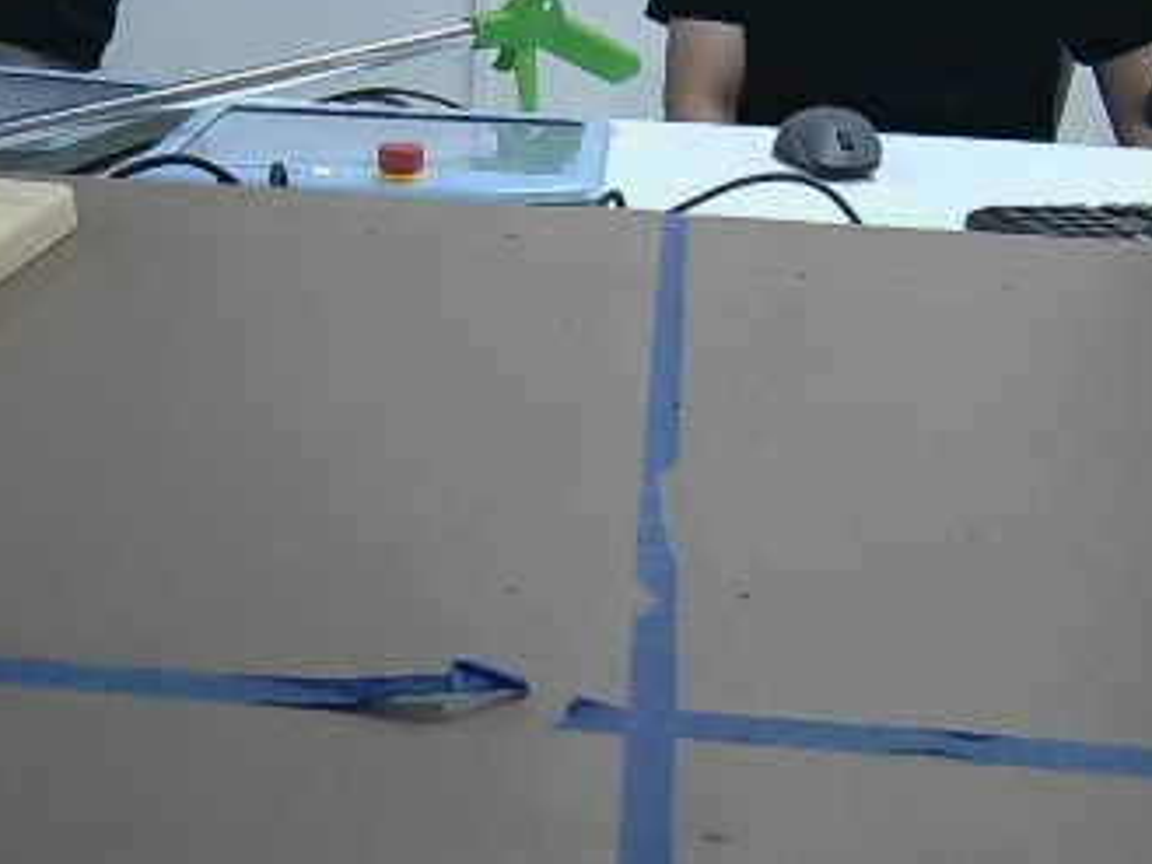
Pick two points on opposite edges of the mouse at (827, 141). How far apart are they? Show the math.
Actual span: about 7.7 cm
Endpoints: (775, 141), (877, 141)
Span in pixels = 877 - 775 = 102 px
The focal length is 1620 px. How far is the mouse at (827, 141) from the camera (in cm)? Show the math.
Distance from the camera = focal length * actual span / span in pixels = 1620 * 7.7 / 102 = 122.3 cm
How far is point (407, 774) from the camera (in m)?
0.31
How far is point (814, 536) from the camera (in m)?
0.41
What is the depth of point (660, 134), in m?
1.30
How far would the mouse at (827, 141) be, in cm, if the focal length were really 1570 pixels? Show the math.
Distance from the camera = focal length * actual span / span in pixels = 1570 * 7.7 / 102 = 118.5 cm
